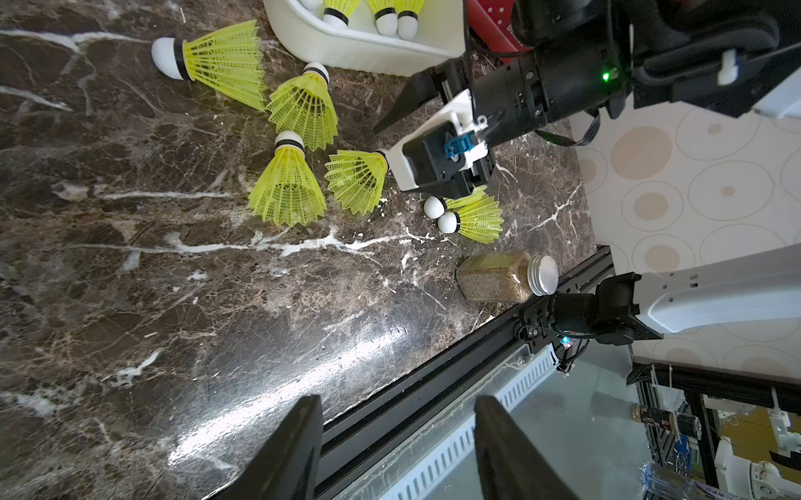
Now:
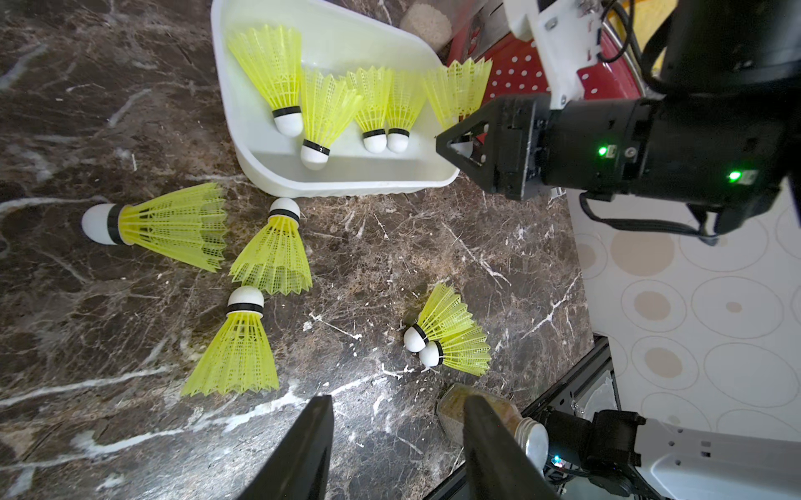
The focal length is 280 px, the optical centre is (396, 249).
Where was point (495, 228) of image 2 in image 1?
hidden
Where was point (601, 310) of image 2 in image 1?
[603, 221]
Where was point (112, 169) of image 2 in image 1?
[166, 18]
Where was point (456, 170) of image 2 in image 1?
[463, 46]
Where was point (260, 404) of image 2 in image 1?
[308, 239]
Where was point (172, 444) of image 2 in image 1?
[241, 257]
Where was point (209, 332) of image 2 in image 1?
[260, 171]
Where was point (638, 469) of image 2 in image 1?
[638, 316]
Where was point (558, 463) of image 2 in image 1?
[568, 343]
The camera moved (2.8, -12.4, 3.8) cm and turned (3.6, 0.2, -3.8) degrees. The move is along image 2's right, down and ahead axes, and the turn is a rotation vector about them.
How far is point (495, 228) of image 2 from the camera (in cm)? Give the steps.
Same point in image 1: hidden, so can't triangulate
Depth ≈ 46.5 cm
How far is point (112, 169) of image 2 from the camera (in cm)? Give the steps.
Same point in image 1: (166, 18)
Lens distortion: small, but non-square pixels can throw off triangulation
Depth ≈ 20.7 cm
